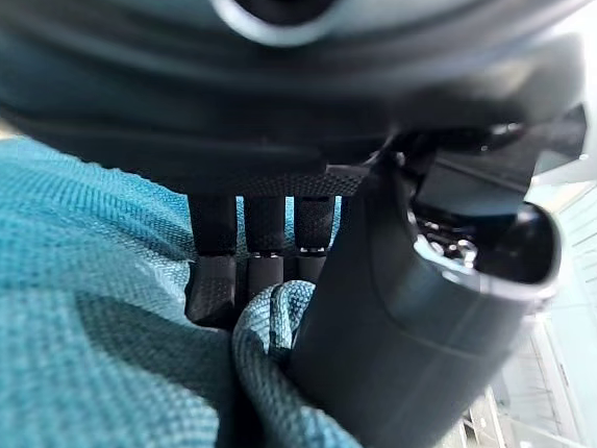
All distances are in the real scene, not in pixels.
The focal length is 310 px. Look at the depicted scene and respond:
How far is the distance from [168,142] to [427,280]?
0.185 ft

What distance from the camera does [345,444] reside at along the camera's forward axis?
0.065 m

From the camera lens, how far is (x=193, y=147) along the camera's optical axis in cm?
6.4

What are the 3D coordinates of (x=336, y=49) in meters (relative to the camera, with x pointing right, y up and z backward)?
(0.006, 0.027, -0.050)

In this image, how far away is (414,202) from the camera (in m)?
0.066

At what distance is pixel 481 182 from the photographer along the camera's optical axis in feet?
0.212

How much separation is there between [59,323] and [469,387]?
3.61 inches

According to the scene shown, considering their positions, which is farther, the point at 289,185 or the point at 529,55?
the point at 289,185

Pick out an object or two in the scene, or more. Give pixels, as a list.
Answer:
- woven cloth (76, 312)

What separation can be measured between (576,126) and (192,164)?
0.251ft

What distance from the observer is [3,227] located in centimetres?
8.4

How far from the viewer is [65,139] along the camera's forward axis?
0.064 m

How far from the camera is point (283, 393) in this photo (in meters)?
0.075

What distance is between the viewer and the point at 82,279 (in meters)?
0.084

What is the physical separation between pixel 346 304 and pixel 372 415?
0.027m

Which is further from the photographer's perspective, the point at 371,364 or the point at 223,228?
the point at 223,228

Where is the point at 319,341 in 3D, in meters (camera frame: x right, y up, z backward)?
(0.005, -0.028, -0.075)
